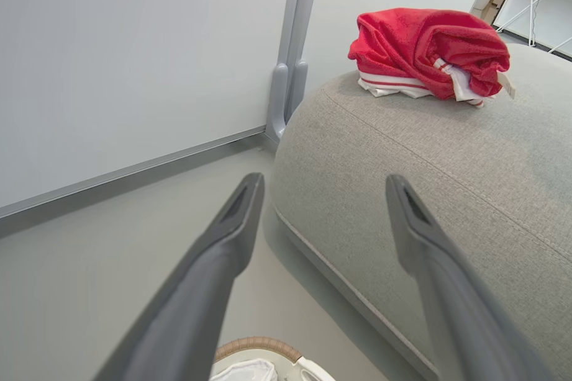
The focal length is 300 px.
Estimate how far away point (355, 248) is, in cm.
39.4
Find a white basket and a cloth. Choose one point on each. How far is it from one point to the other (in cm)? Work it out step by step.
White basket: pixel (300, 371), depth ≈ 30.7 cm
Cloth: pixel (422, 48), depth ≈ 35.2 cm
Offset across the image ≈ 37.6 cm
Depth offset = 35.2 - 30.7 = 4.5 cm
Distance = √(offset across the image² + depth offset²) = √(37.6² + 4.5²) = 37.9 cm
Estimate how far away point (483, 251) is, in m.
0.292
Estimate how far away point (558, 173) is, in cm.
32.5
